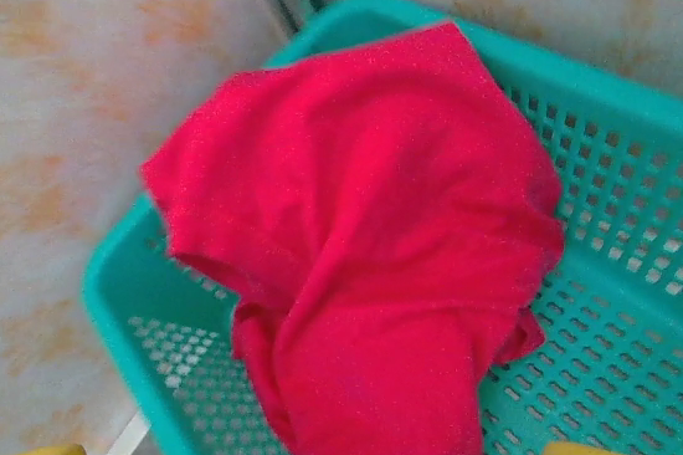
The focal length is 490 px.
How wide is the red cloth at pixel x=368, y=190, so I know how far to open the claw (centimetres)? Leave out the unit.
21.7
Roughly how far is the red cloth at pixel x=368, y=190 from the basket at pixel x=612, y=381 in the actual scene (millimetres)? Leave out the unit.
164
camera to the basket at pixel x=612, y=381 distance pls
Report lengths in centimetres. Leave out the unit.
25.4
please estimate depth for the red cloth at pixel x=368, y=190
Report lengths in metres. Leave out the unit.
0.245
